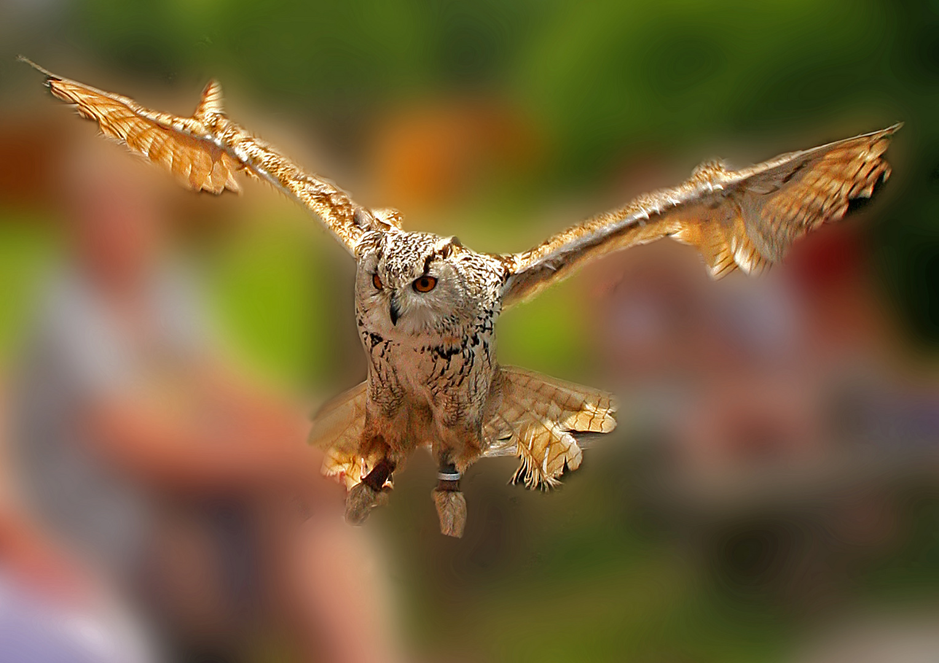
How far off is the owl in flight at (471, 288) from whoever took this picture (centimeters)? 176.2cm
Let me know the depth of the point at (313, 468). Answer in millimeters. 2298mm
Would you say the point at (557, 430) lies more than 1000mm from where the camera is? yes
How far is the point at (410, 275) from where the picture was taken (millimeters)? 1688mm
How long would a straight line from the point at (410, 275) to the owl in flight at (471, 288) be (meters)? 0.121m
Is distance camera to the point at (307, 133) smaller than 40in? no
